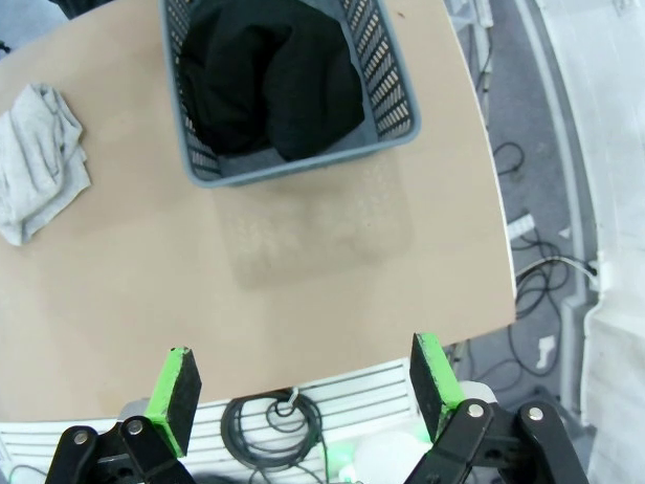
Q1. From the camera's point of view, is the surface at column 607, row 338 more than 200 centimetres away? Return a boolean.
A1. false

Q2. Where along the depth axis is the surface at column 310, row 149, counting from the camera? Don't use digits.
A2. thirty-six centimetres

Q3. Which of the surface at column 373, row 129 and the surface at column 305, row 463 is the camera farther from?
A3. the surface at column 305, row 463

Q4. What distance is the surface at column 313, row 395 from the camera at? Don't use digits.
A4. sixty-two centimetres

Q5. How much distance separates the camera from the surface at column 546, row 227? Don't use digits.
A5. one hundred forty-one centimetres

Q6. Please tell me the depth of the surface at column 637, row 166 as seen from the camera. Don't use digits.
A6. one hundred five centimetres

